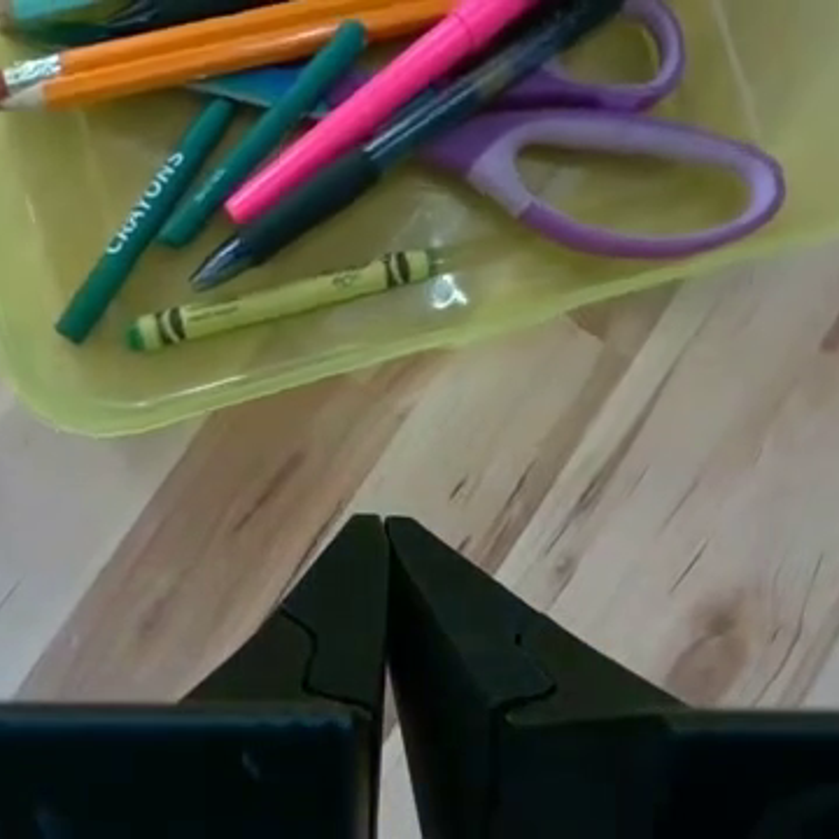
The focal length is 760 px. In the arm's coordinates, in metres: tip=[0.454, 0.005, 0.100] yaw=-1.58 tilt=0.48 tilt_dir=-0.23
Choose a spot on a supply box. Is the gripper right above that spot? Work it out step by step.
Supply box: pixel (110, 397)
Going straight down, the gripper lands at: (323, 538)
Error right in the picture ≈ -0.055 m
Error up in the picture ≈ 0.037 m
Picture right, in the arm's axes = (cos(yaw), sin(yaw)) = (cos(-1.58), sin(-1.58)) = (-0.009, -1.000)
Picture up, in the arm's axes = (-sin(yaw), cos(yaw)) = (1.000, -0.009)
Move = error right * picture right + error up * picture up = -0.055 * (-0.009, -1.000) + 0.037 * (1.000, -0.009) = (0.037, 0.055) m
New position = tip + move = (0.454, 0.005) + (0.037, 0.055) = (0.491, 0.060) m
Distance to move = sqrt(0.037^2 + 0.055^2) = 0.066 m
Lined up (within 0.02 m)? 0.066 >= 0.02, so no
